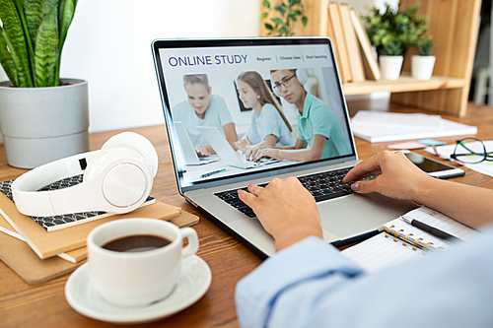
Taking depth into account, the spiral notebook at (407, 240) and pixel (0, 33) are 71.0cm apart.
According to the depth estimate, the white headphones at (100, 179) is 69.1cm from the camera.
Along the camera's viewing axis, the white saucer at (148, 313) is 54.2cm out.
